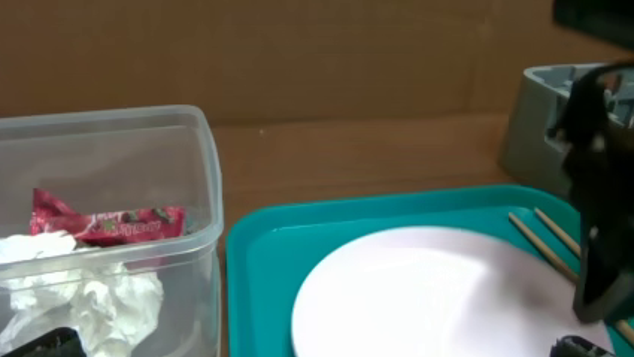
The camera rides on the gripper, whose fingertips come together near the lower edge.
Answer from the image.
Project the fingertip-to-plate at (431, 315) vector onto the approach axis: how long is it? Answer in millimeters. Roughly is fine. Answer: Around 180 mm
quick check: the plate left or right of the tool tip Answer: Right
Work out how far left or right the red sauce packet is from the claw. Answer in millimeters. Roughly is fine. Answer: 152 mm to the left
